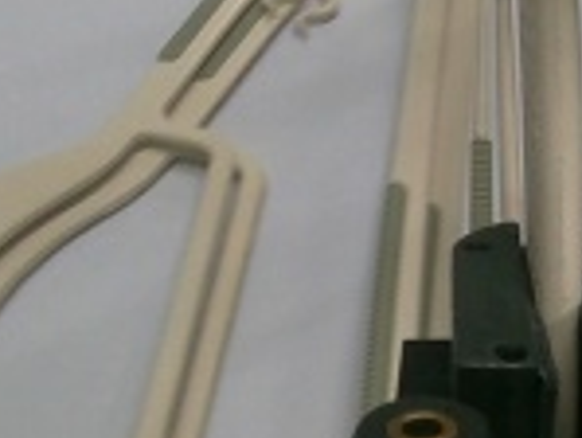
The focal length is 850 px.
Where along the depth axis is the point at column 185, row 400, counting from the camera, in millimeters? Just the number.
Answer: 200
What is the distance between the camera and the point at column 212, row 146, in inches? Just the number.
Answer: 9.7
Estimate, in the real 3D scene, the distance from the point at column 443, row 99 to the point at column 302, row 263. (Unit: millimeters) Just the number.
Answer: 85
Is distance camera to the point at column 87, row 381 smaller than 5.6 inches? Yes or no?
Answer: No.
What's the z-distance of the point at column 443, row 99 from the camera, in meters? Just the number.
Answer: 0.278
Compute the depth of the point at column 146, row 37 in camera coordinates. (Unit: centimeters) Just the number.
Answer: 27.4
